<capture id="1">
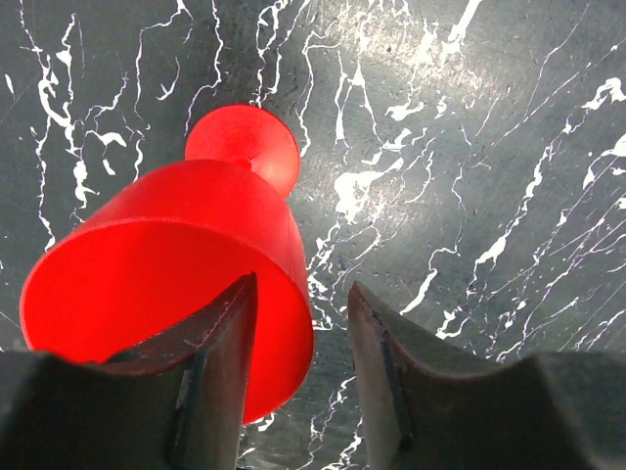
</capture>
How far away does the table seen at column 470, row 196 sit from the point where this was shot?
Approximately 271 millimetres.
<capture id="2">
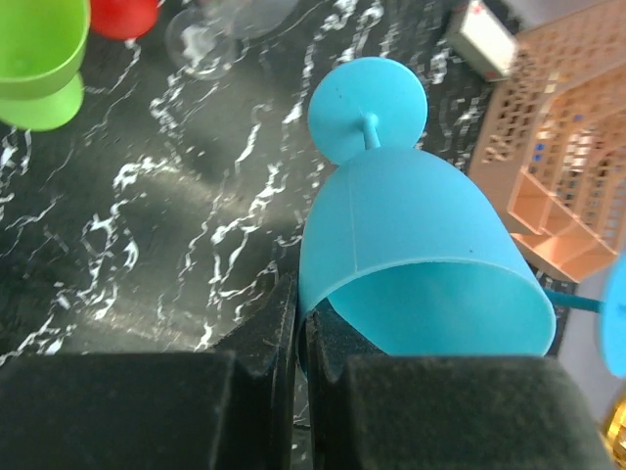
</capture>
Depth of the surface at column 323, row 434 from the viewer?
It's about 60 millimetres away.
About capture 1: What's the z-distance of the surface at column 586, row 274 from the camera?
That's 311 millimetres.
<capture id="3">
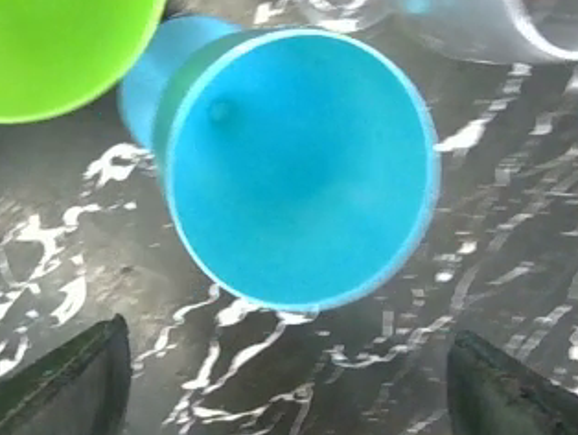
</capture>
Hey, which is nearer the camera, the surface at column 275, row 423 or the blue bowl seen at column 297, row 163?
The blue bowl seen at column 297, row 163, it seems.
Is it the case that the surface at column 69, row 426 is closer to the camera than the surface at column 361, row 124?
Yep.
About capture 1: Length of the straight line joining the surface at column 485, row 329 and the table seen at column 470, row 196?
Close to 136 millimetres.
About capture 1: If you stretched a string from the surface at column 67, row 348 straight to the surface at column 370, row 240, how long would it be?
Estimated: 211 millimetres.
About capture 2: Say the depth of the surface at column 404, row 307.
Maybe 164 millimetres.
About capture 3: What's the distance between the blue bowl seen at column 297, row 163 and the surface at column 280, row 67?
About 41 millimetres, straight-line.
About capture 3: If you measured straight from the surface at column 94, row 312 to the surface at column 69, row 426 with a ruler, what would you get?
Straight line: 269 millimetres.
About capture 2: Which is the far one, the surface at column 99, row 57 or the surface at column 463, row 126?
The surface at column 463, row 126 is deeper.
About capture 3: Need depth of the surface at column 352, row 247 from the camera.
239 millimetres.
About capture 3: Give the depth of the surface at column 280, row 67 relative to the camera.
It's 252 millimetres away.
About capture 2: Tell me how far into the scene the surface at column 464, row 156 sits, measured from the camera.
The depth is 585 millimetres.
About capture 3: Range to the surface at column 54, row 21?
236 millimetres.
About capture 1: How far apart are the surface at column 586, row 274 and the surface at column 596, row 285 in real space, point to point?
About 17 millimetres.
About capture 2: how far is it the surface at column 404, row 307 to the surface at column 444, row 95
Estimated: 483 millimetres.
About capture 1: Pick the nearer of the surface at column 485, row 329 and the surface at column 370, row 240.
I'd say the surface at column 370, row 240.
